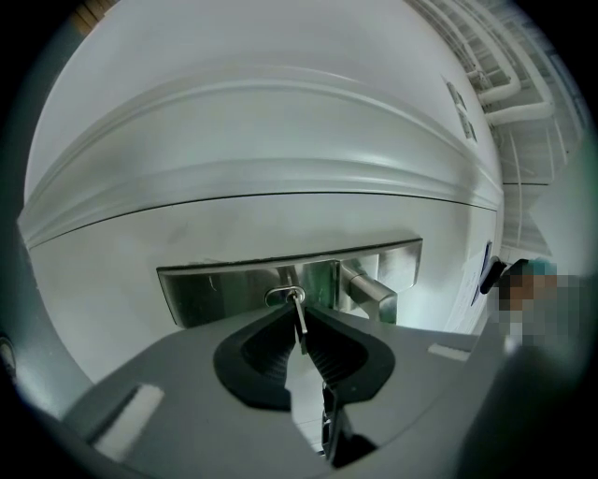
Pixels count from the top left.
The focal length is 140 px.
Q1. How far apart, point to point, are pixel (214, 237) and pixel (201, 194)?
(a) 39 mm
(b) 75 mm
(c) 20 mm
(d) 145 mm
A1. (a) 39 mm

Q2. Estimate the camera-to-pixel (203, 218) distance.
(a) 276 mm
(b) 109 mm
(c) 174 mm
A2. (b) 109 mm

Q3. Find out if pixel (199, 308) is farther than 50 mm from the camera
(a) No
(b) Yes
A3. (b) Yes

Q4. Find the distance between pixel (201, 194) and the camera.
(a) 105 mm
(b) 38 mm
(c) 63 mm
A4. (a) 105 mm

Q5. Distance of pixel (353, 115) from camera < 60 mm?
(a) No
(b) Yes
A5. (a) No

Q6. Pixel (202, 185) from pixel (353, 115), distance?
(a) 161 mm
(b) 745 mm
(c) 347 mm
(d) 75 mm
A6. (a) 161 mm

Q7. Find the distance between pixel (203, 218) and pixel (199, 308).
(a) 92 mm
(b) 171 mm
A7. (a) 92 mm

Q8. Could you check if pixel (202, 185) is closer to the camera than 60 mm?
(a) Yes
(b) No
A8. (b) No

